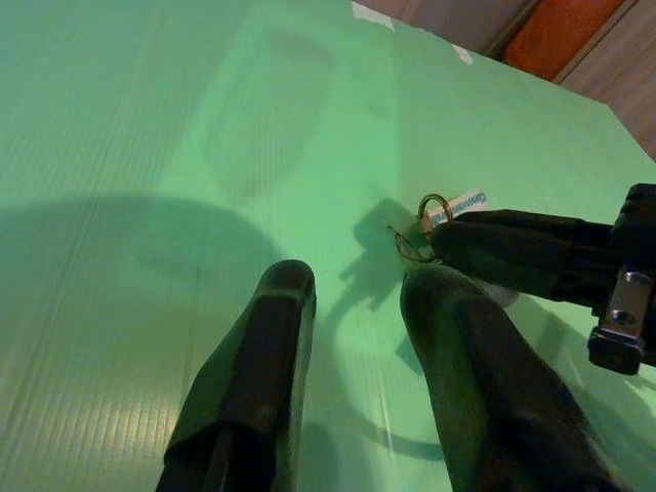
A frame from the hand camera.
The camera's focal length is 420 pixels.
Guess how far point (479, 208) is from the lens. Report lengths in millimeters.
240 mm from the camera.
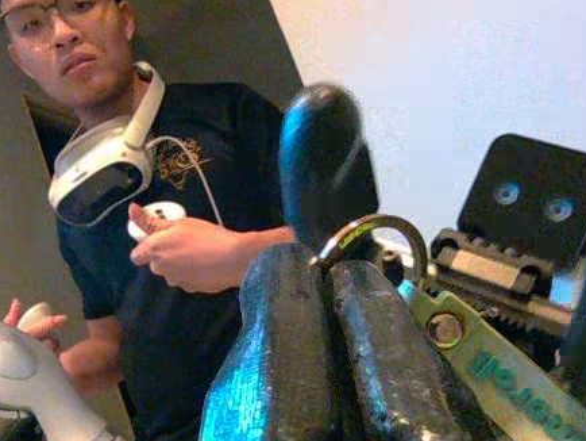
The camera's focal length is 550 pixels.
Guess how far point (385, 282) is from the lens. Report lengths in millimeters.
85 mm from the camera.
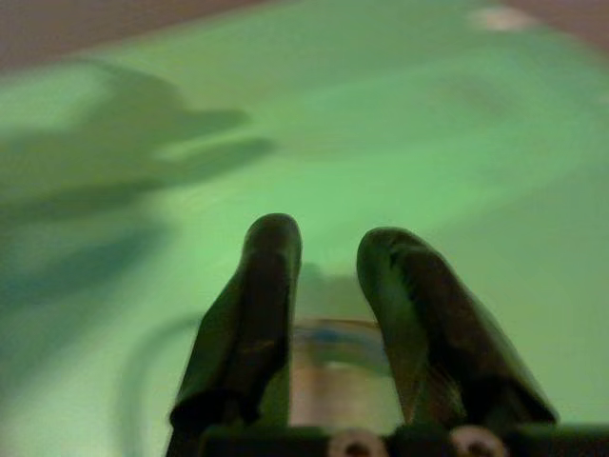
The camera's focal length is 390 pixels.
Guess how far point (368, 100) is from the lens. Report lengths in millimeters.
231 mm from the camera.
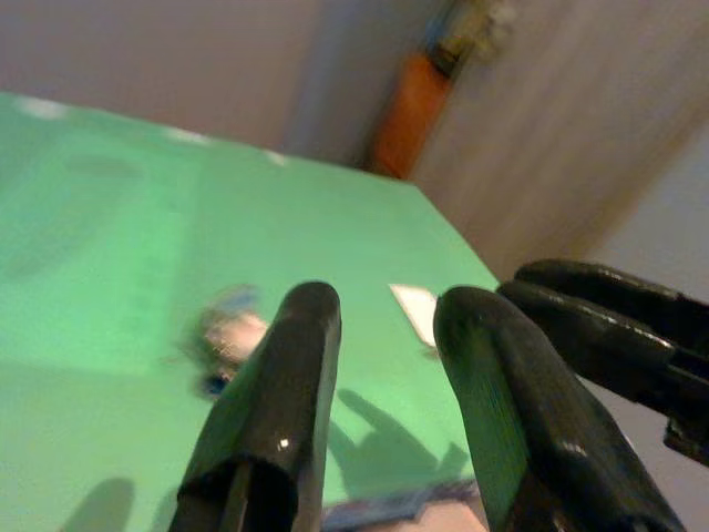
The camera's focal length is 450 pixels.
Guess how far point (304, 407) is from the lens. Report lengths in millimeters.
61 mm from the camera.
